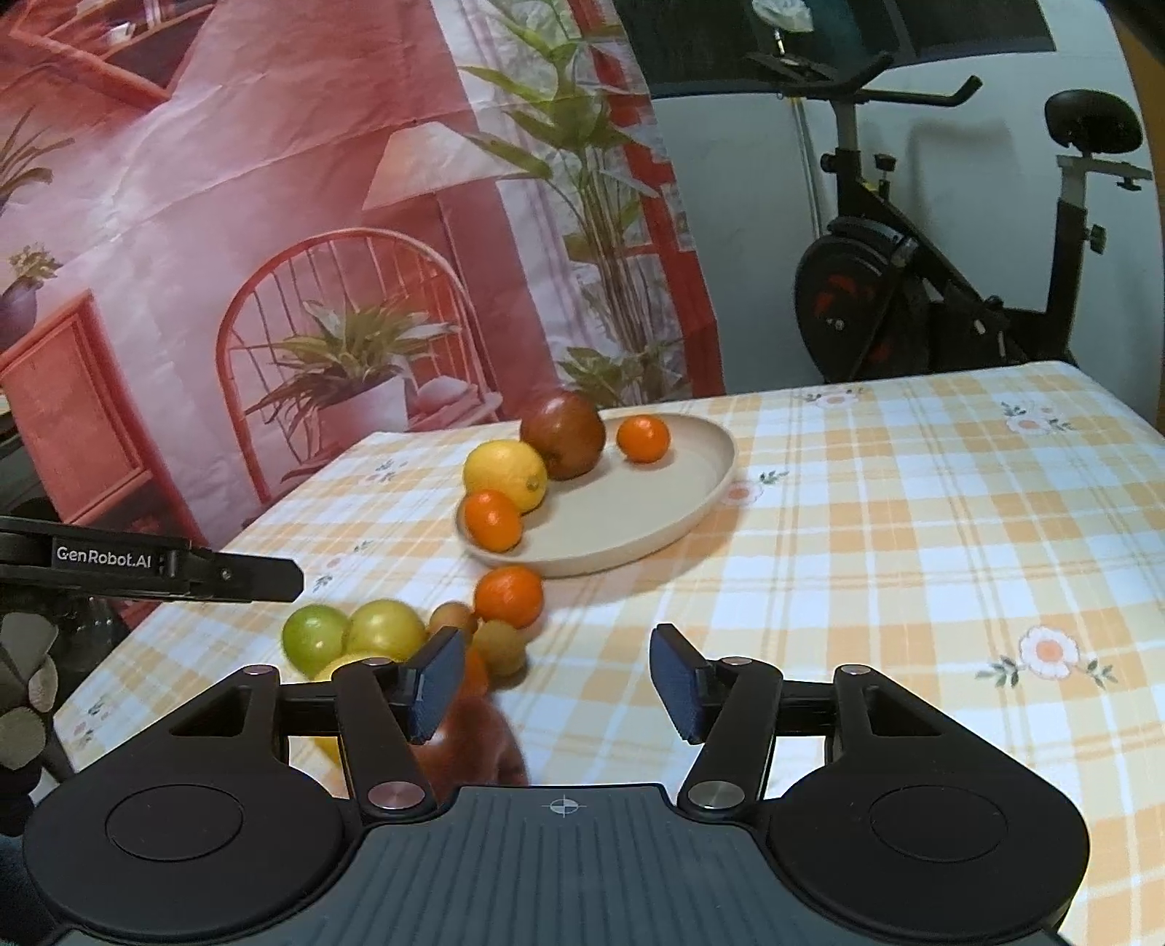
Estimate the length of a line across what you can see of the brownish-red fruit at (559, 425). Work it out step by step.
Actual size ≈ 6.4 cm
Opposite edges: (540, 399), (592, 468)
Apparent size = √((592 − 540)² + (468 − 399)²) = 86 px
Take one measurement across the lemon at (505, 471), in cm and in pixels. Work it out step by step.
Actual size ≈ 5.9 cm
Opposite edges: (467, 457), (546, 486)
Apparent size = √((546 − 467)² + (486 − 457)²) = 84 px
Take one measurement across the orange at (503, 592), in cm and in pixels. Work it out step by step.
Actual size ≈ 3.6 cm
Opposite edges: (476, 586), (543, 603)
Apparent size = √((543 − 476)² + (603 − 586)²) = 69 px
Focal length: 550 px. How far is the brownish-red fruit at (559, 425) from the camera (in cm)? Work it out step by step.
Depth = focal length × actual size / apparent size = 550 × 6.4 / 86 = 40.9 cm
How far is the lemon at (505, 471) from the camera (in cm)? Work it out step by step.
Depth = focal length × actual size / apparent size = 550 × 5.9 / 84 = 38.6 cm
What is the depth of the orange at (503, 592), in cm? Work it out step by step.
Depth = focal length × actual size / apparent size = 550 × 3.6 / 69 = 28.7 cm
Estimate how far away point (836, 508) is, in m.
0.285
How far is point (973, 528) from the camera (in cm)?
22.5
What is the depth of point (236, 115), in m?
0.527
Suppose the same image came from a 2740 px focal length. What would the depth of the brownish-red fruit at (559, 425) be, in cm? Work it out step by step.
Depth = focal length × actual size / apparent size = 2740 × 6.4 / 86 = 203.9 cm
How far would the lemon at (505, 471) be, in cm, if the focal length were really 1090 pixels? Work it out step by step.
Depth = focal length × actual size / apparent size = 1090 × 5.9 / 84 = 76.6 cm
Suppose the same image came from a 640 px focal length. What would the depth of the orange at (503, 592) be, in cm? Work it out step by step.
Depth = focal length × actual size / apparent size = 640 × 3.6 / 69 = 33.4 cm
